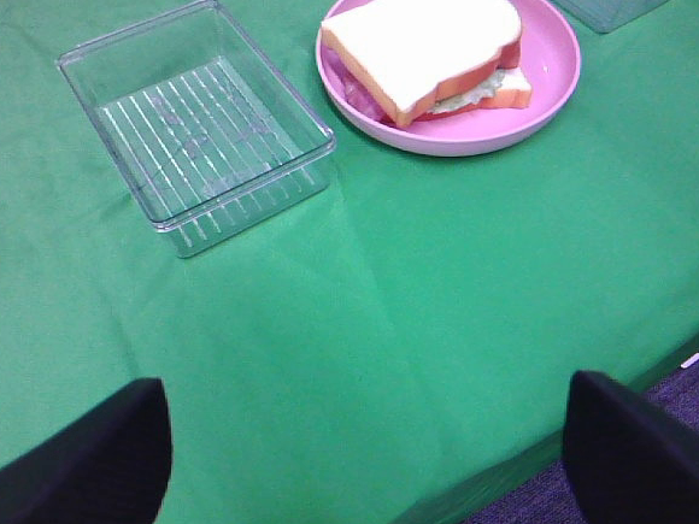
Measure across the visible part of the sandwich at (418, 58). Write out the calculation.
Actual size ≈ 13.5 cm
Opposite edges: (345, 68), (520, 45)
Apparent size = sqrt((520 - 345)^2 + (68 - 45)^2) = 177 px
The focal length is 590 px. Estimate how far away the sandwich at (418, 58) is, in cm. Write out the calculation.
Depth = focal length * actual size / apparent size = 590 * 13.5 / 177 = 45.0 cm
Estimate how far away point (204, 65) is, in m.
0.512
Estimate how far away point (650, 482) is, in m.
0.091
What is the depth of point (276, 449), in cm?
34.2
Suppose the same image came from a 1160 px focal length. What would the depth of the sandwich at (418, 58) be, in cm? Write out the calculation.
Depth = focal length * actual size / apparent size = 1160 * 13.5 / 177 = 88.5 cm
